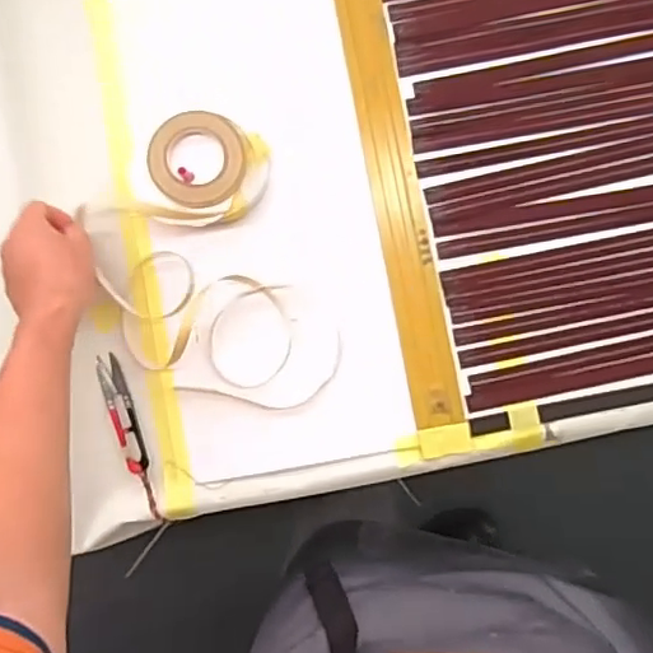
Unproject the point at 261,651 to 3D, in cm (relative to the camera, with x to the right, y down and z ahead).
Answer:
(-5.2, 24.5, 57.8)

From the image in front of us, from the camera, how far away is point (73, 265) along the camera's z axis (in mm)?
544

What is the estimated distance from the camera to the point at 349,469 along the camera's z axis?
63.4cm

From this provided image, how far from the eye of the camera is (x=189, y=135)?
57.9 cm

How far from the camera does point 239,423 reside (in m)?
0.638

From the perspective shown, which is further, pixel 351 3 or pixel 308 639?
pixel 351 3

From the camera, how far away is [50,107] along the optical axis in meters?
0.621

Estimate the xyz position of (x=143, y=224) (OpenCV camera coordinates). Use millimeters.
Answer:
(-165, -93, 625)

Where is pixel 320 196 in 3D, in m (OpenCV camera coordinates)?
(-0.007, -0.119, 0.632)

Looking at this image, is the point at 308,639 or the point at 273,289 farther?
the point at 273,289

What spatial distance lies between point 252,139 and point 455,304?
0.225 meters

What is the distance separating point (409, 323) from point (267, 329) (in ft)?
0.406

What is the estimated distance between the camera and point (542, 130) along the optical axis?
0.639 metres

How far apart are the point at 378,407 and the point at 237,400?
124mm

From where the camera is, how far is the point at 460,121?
625mm

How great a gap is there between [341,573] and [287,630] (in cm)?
6.6

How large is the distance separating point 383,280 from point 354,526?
278 mm

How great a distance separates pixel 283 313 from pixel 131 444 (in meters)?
0.178

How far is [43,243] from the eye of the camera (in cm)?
54.2

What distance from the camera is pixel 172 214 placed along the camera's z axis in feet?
1.940

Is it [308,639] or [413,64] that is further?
[413,64]
